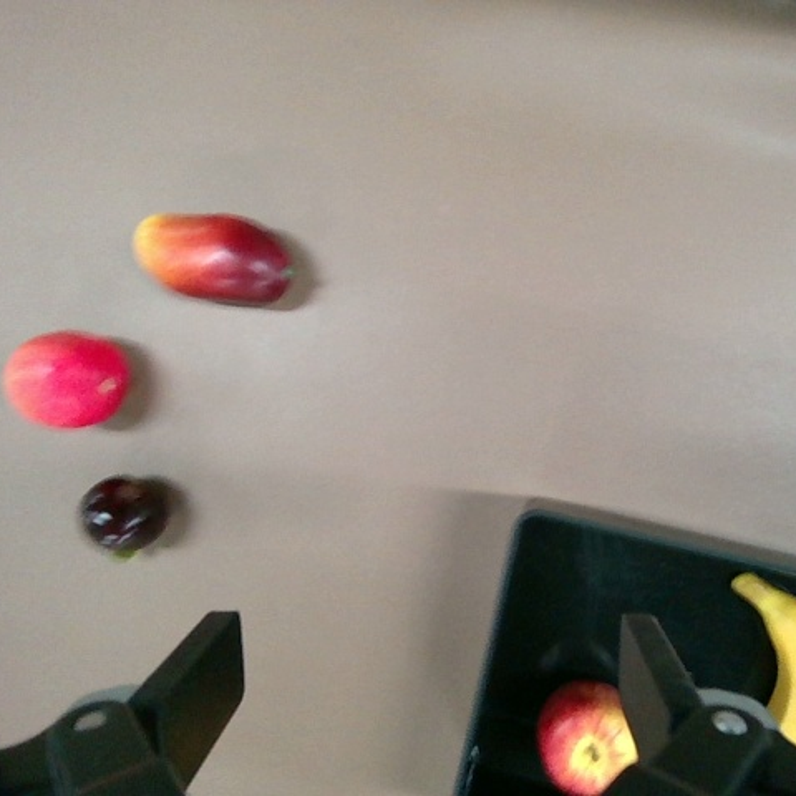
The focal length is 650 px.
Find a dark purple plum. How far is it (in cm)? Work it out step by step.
Location: (123, 513)
Edges: (119, 556), (127, 478)
Apparent size = √((127 − 119)² + (556 − 478)²) = 78 px
Physical size ≈ 5.9 cm
Distance from the camera = focal length × physical size / apparent size = 650 × 5.9 / 78 = 49.2 cm
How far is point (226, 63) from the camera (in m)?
0.51
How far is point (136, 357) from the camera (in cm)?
52.5
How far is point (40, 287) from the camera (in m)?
0.53
